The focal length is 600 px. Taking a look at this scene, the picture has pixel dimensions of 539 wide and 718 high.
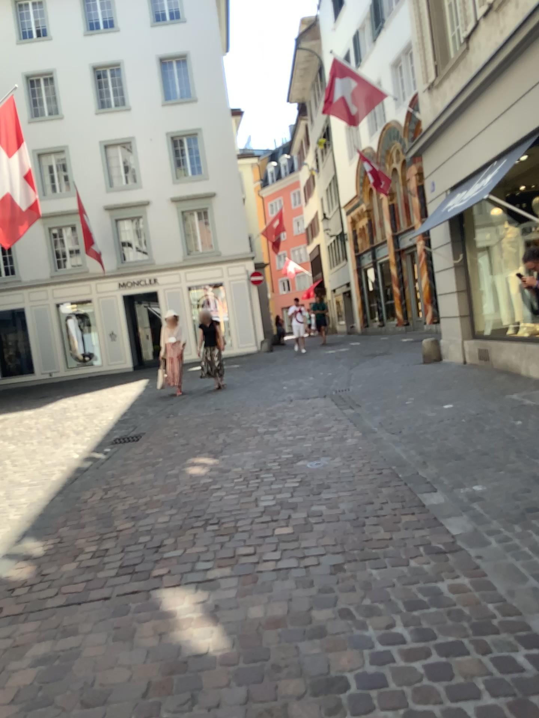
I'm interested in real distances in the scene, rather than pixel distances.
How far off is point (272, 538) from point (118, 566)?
2.85 feet

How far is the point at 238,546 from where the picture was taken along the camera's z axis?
331cm

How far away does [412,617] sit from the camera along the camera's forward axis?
2.40 m

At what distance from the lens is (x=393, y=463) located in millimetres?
4758

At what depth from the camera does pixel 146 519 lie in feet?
13.2

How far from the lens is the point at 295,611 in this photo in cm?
253

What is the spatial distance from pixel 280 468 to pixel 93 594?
7.04ft

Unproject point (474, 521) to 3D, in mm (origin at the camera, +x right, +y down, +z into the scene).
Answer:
(1147, 928, 3354)

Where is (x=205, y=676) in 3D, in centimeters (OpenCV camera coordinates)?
(-24, 114, 214)

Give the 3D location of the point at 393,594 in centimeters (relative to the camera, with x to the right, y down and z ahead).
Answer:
(53, 104, 260)

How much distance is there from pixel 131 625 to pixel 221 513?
1.37 meters

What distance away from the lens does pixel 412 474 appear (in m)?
4.40

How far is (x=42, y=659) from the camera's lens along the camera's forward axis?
2.42 meters

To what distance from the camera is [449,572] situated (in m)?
2.77

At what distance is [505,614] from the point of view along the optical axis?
7.77 ft
